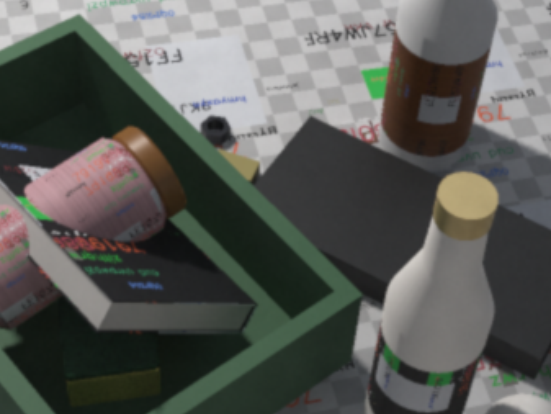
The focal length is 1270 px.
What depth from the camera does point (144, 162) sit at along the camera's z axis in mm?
769

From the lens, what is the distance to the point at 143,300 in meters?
0.712

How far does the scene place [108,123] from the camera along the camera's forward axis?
93.0 cm

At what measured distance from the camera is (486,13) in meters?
0.836

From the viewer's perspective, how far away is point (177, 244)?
0.806 m

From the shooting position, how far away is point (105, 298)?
70.0cm

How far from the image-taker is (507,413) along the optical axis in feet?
2.438

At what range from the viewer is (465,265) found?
635 millimetres

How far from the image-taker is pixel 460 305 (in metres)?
0.654
